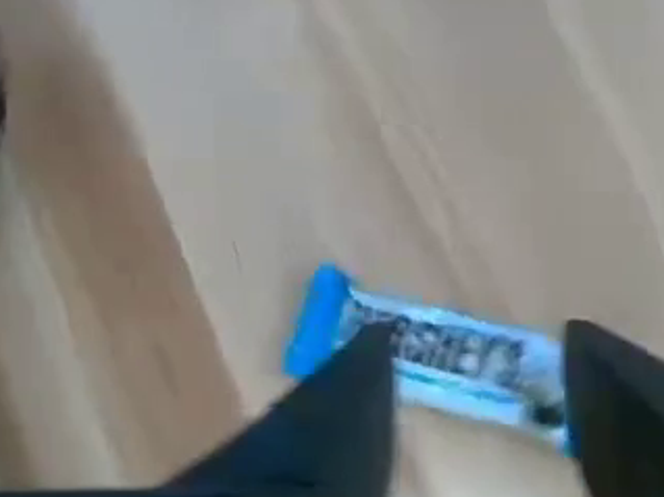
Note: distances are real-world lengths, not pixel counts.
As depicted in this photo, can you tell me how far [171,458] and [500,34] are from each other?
0.541ft

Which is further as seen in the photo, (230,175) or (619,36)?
(230,175)

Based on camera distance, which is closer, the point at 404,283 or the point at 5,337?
the point at 404,283

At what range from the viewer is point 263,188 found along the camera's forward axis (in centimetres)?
21.6

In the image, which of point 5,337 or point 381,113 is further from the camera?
point 5,337

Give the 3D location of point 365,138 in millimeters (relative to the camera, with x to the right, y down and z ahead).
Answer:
(11, -34, 208)

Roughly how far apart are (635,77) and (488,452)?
11.8cm

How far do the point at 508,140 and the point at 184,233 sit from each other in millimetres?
105

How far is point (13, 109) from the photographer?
0.240 metres

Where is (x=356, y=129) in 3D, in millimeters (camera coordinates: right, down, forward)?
(8, -37, 209)

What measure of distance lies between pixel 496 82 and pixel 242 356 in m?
0.114

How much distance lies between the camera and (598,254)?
0.188 meters

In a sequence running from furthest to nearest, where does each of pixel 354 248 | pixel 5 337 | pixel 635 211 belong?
pixel 5 337, pixel 354 248, pixel 635 211

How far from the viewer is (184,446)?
0.217m

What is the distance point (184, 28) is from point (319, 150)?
6.2cm

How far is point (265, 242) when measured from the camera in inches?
8.44

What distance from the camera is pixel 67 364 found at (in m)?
0.229

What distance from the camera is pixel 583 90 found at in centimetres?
19.1

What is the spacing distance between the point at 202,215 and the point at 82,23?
0.257 ft

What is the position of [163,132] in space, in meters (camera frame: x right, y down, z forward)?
(-0.053, -0.038, 0.226)

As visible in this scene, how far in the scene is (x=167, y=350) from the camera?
221 millimetres

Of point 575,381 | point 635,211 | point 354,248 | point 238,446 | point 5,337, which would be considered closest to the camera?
point 238,446

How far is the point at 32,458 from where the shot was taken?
0.231 metres
